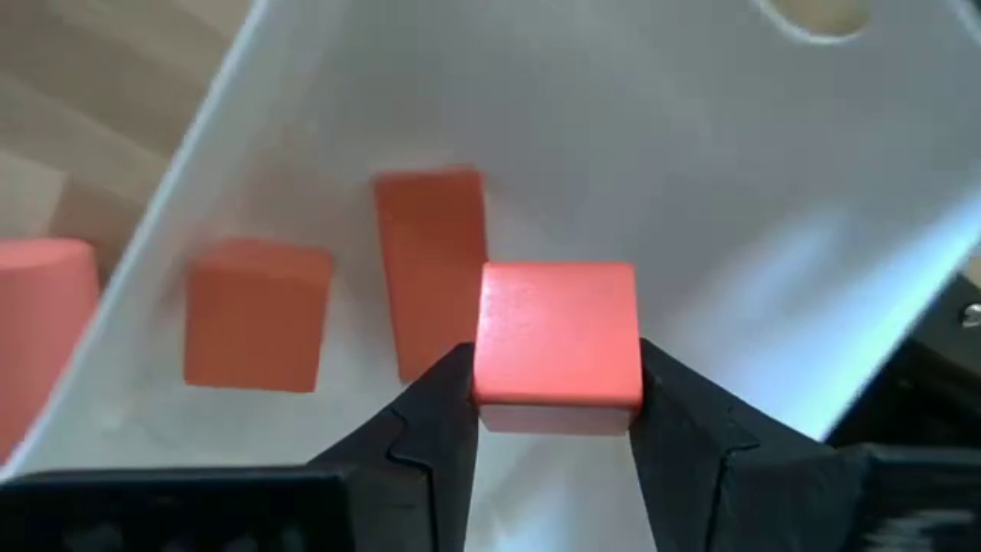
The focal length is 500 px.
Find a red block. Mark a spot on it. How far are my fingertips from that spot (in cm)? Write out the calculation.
Where the fingertips would meet: pixel (549, 363), depth ≈ 10.9 cm
Red block: pixel (557, 361), depth ≈ 8.4 cm
Forward = object depth - fingertip depth = 8.4 - 10.9 = -2.5 cm
Right of the fingertips ≈ -0.1 cm
Down from the fingertips ≈ -0.5 cm
Total distance = √(forward² + right² + down²) = √((-2.5)² + (-0.1)² + (-0.5)²) = 2.6 cm
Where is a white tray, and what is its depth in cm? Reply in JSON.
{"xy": [707, 147], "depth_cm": 17.3}
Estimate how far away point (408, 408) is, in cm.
7.4
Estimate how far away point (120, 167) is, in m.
0.13
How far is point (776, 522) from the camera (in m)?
0.05
